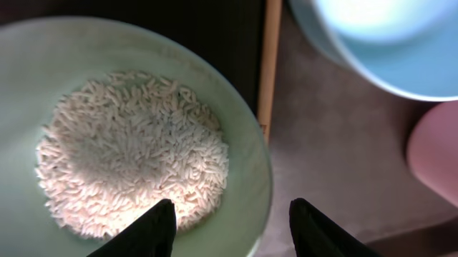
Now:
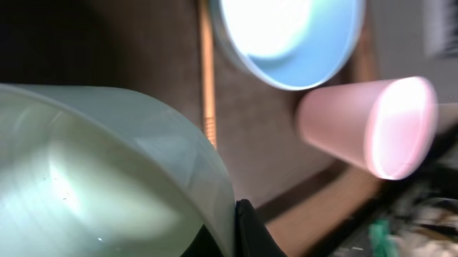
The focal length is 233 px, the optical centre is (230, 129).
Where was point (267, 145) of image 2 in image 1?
[350, 176]
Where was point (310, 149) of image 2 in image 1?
[426, 193]
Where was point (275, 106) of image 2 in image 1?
[376, 120]
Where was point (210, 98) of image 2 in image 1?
[270, 96]
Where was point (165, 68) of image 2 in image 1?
[208, 47]
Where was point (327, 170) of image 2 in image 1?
[450, 231]
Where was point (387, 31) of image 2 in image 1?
out of view
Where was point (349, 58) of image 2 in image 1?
out of view
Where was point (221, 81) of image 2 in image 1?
[291, 72]
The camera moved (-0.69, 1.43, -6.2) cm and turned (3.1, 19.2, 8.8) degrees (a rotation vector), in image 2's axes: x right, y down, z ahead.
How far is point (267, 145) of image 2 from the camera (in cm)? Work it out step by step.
Match in image 1: (350, 176)
Lens distortion: small
Corrected for the turn = (350, 176) rotated by (-3.1, -19.2, -8.8) degrees = (270, 172)
Parallax in y = 172 − 145 = 27 px
Pixels from centre = 172 − 129 = 43 px
Depth = (focal length × move down − pixels from centre × move ahead) / parallax = (233 × 1.43 − 43 × (-6.2)) / 27 = (333.19 − (-266.6)) / 27 = 599.79 / 27 = 22.2 cm
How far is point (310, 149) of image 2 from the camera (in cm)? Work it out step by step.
Match in image 1: (426, 193)
Lens distortion: small
Corrected for the turn = (426, 193) rotated by (-3.1, -19.2, -8.8) degrees = (327, 173)
Parallax in y = 173 − 149 = 24 px
Pixels from centre = 173 − 129 = 44 px
Depth = (focal length × move down − pixels from centre × move ahead) / parallax = (233 × 1.43 − 44 × (-6.2)) / 24 = (333.19 − (-272.8)) / 24 = 605.99 / 24 = 25.2 cm
